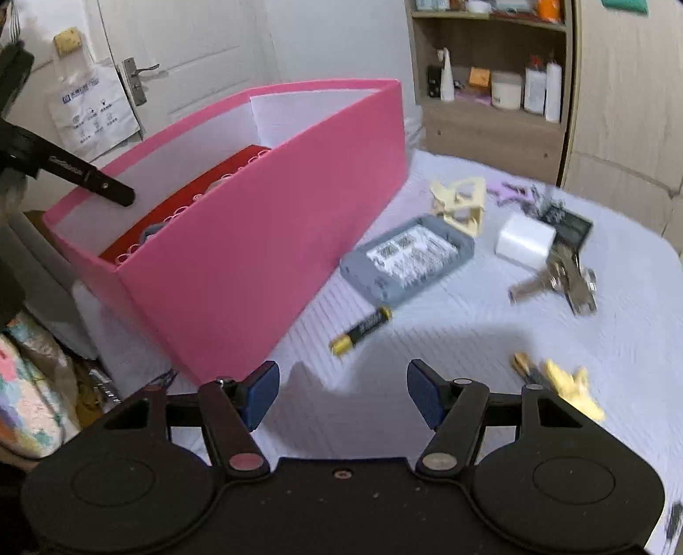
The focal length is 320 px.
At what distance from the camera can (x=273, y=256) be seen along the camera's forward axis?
0.178 m

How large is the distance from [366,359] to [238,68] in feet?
4.980

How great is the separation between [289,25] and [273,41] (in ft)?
0.451

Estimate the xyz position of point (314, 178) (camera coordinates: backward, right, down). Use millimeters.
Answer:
(-191, -16, -60)

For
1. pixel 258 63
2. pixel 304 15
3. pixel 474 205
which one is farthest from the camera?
pixel 258 63

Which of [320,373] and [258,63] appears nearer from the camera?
[320,373]

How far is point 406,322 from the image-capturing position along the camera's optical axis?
0.662 feet

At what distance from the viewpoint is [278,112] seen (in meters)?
0.351

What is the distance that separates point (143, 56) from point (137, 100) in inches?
7.09

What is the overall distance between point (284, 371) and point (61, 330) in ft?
2.805

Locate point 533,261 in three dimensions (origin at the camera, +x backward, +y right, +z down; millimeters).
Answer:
(-213, 141, -14)

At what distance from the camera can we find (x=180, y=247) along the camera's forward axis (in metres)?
0.124

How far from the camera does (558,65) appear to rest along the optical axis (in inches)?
24.82

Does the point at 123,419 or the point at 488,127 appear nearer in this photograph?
the point at 123,419

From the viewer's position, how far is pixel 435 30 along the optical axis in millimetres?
832

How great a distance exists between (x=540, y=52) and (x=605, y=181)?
1.619 feet

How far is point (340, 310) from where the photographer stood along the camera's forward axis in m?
0.216

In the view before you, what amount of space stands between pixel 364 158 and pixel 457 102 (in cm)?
87.3

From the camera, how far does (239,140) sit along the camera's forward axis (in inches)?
14.48

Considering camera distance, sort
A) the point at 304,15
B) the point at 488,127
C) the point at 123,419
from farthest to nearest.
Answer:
the point at 304,15 → the point at 488,127 → the point at 123,419

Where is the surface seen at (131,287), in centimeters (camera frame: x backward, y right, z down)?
(-10.7, -8.0, 0.3)

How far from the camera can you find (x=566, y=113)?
67.8cm
